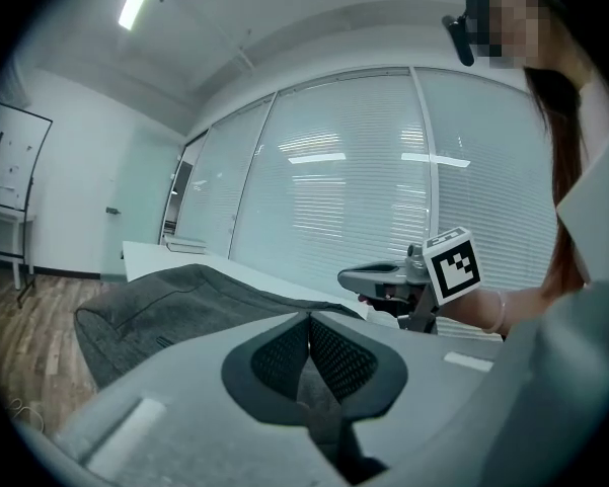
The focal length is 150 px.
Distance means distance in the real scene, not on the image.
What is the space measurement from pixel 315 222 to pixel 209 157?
5.063ft

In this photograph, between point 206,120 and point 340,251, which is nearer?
point 340,251

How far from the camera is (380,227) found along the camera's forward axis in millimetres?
615

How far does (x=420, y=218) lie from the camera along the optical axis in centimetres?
54.2

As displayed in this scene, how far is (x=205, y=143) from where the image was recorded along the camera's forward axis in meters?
1.541

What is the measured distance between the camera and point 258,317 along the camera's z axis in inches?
11.13

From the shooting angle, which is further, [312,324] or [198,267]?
[198,267]

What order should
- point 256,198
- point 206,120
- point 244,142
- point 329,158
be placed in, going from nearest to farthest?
point 329,158
point 256,198
point 244,142
point 206,120

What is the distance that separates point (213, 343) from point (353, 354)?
0.072 metres

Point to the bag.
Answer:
(158, 307)

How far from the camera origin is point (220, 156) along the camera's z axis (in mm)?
1282

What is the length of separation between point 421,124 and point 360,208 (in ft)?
1.927

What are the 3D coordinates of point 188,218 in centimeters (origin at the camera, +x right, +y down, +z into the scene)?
(-123.8, -26.3, 140.4)

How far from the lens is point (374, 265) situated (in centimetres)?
24.0

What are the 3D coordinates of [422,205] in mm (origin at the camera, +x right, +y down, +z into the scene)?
(500, -162, 540)

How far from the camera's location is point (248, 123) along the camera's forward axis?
45.83 inches

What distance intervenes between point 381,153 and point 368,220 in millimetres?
354

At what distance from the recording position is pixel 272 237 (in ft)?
2.837
